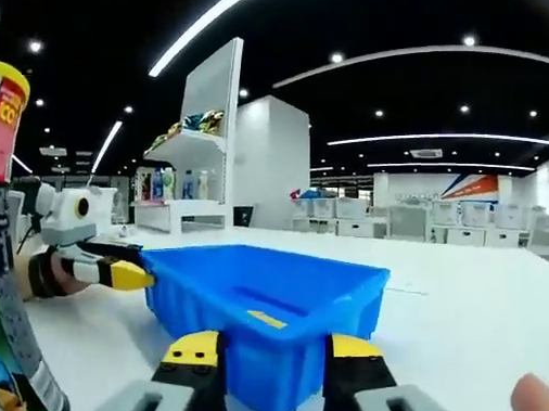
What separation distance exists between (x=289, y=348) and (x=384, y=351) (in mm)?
156

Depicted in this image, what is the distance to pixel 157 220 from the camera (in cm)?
116.1

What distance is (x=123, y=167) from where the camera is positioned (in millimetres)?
5799

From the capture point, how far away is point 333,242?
854mm

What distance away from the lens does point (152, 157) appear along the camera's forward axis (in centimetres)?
149.3

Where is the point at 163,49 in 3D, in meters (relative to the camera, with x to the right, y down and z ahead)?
(-1.383, -1.996, 2.126)

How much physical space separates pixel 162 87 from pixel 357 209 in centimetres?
344.4

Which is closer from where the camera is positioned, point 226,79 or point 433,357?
point 433,357

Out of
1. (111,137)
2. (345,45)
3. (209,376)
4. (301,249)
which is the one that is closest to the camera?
(209,376)

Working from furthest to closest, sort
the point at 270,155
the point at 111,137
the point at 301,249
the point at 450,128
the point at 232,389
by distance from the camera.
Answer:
the point at 111,137 → the point at 450,128 → the point at 270,155 → the point at 301,249 → the point at 232,389

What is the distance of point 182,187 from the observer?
4.786 ft

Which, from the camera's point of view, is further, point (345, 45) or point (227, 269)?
point (345, 45)

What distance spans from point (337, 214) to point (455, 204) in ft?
4.407

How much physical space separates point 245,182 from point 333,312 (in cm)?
314.6

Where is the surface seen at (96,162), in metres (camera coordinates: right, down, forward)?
(-5.304, -1.415, 5.213)

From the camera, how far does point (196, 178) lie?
1403mm

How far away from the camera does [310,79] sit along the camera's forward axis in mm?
3223

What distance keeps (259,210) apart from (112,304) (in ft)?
9.242

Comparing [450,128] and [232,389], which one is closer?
[232,389]

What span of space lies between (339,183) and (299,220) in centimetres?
330.8

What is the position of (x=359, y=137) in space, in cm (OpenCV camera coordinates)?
(197.6, -162.6, 493.7)

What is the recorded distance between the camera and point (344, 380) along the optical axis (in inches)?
2.30

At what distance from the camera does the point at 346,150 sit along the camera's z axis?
5.630 metres
